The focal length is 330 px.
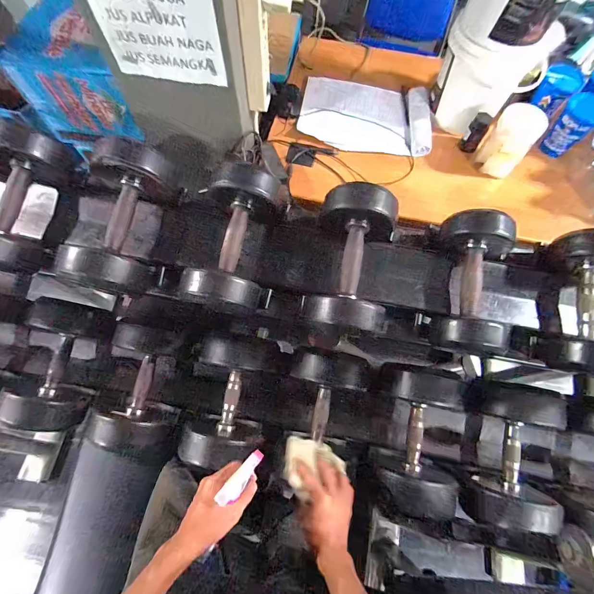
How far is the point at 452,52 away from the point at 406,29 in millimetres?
1094

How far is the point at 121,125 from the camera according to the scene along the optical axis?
1.047 m

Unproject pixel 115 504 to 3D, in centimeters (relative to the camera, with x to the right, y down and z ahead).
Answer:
(-44.0, 50.3, 79.8)

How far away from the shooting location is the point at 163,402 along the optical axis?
0.831m

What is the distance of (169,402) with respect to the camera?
0.833 metres

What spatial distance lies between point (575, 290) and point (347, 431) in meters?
0.559

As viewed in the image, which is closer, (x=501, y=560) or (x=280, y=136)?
(x=280, y=136)

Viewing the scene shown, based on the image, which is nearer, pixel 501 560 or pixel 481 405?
pixel 481 405

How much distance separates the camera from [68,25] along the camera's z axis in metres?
0.960

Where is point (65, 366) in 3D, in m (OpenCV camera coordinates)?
(-0.571, 0.172, 0.813)

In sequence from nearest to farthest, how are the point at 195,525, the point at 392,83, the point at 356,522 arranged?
1. the point at 195,525
2. the point at 392,83
3. the point at 356,522

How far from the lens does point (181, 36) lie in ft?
1.875

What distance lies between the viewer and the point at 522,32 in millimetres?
638

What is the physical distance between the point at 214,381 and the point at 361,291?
1.460 feet

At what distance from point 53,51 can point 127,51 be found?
0.582 meters

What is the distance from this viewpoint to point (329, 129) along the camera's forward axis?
0.864 metres

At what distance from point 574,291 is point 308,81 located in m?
0.806

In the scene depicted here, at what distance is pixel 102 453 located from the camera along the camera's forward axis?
32.75 inches

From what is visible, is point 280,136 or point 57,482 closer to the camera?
point 280,136

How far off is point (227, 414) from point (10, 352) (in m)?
0.616

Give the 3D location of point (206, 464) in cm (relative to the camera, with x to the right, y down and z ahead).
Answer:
(-18.8, 35.0, 68.9)

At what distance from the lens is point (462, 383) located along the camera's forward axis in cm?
69.5

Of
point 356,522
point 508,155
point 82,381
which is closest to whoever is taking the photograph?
point 508,155
